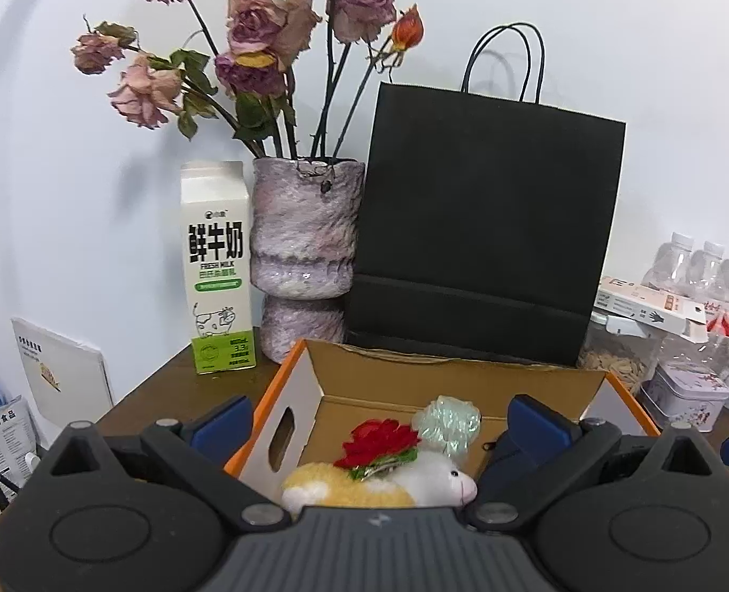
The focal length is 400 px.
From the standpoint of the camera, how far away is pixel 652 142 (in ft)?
1.256

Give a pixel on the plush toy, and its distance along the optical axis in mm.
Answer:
(430, 475), 250 mm

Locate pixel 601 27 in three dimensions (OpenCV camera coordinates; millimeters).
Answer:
(294, -341, 350)

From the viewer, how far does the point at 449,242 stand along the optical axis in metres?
0.381

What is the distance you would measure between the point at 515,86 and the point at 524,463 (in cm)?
41.1

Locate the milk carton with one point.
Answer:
(217, 275)

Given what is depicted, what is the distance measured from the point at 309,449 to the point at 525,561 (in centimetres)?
30.9

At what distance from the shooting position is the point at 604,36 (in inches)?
13.92

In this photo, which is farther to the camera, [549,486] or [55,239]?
[55,239]

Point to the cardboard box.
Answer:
(297,408)

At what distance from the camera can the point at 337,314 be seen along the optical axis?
45.6cm

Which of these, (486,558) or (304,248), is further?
(304,248)

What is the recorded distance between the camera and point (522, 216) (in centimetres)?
35.4

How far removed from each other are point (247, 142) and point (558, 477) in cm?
40.9

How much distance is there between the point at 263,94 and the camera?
1.028 ft

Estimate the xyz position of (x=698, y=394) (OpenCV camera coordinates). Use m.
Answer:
(0.391, 0.115, 0.335)

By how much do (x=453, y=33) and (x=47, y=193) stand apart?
801 millimetres

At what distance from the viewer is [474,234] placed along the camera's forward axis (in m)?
0.373

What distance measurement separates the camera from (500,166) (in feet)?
1.141

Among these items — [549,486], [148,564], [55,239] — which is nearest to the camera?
[148,564]
